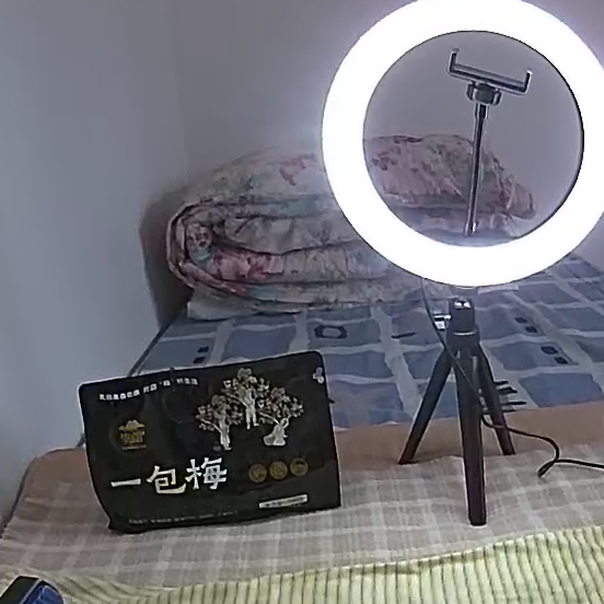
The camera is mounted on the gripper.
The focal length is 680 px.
What is the length of the black snack bag at x=240, y=439 at its widest or tallest, whichever is longer? (Unit: inches)
Answer: 9.3in
Would you say the black snack bag at x=240, y=439 is wider than 10in? Reply YES or NO.
Answer: NO
Please report the distance between the lens and the black snack bag at x=240, y=439. (Unit: inches)
Answer: 24.9in
